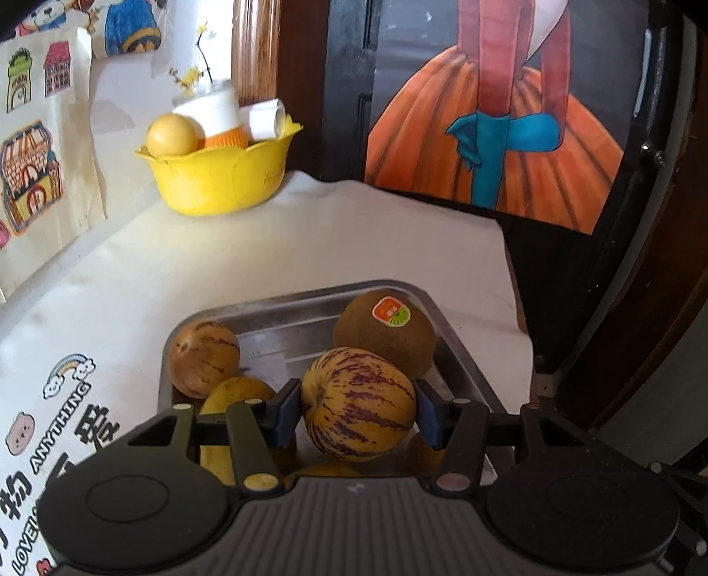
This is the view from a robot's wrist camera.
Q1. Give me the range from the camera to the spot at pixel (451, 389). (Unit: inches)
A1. About 8.2 in.

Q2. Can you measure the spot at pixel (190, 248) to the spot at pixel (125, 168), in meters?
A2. About 0.174 m.

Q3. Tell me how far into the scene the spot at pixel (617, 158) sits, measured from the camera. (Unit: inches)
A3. About 20.8 in.

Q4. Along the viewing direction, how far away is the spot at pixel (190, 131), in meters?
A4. About 0.276 m.

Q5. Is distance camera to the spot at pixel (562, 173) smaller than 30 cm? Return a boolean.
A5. False

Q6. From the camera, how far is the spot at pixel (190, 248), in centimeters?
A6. About 32.0 cm.

